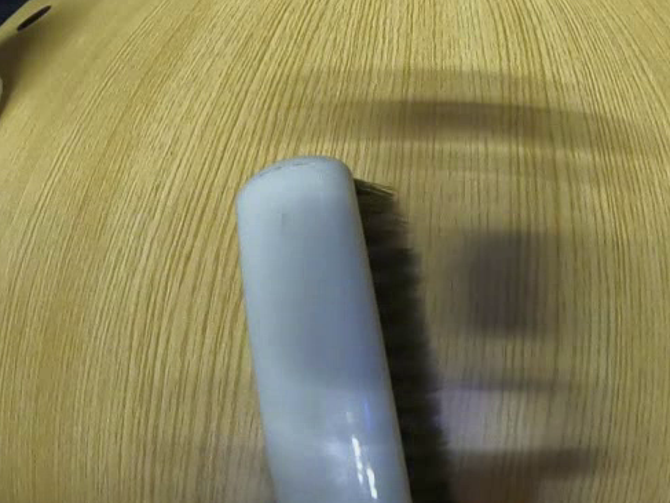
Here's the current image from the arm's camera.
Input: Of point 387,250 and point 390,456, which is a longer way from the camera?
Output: Point 387,250.
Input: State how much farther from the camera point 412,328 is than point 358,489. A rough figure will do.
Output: 63 mm.
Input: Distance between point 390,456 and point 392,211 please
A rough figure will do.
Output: 103 mm.
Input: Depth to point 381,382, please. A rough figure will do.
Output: 109 mm.
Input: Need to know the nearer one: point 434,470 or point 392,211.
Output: Point 434,470.
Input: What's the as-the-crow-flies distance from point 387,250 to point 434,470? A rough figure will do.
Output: 93 mm.
